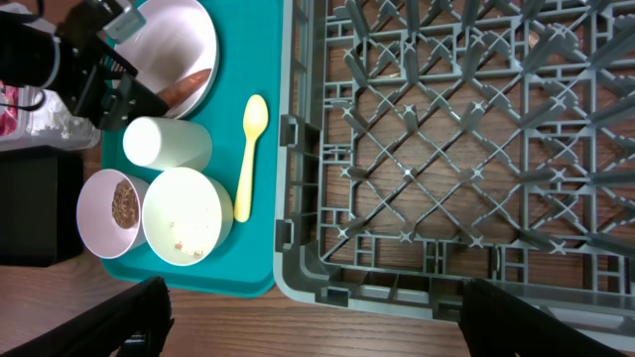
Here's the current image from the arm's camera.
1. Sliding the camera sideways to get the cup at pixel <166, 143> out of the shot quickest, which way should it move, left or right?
right
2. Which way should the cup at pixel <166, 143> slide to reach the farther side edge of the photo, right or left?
right
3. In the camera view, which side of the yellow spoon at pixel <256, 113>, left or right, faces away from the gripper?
left
